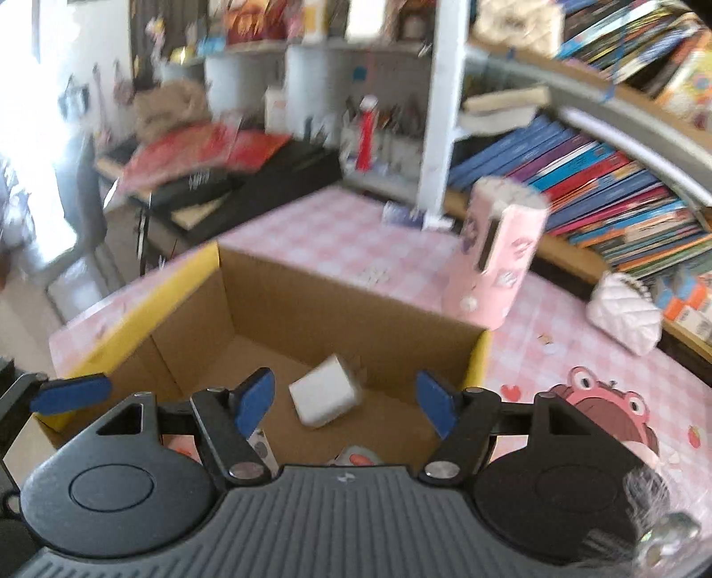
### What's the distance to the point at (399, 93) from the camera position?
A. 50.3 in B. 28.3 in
B.

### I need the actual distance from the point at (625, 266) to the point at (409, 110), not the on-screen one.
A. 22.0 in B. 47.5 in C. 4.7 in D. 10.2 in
A.

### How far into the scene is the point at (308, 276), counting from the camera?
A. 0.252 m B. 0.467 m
A.

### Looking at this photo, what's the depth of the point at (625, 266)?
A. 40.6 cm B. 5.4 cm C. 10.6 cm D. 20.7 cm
A.

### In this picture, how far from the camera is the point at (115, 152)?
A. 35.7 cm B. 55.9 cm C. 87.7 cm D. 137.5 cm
C.

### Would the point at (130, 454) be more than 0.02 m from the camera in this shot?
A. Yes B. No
A.

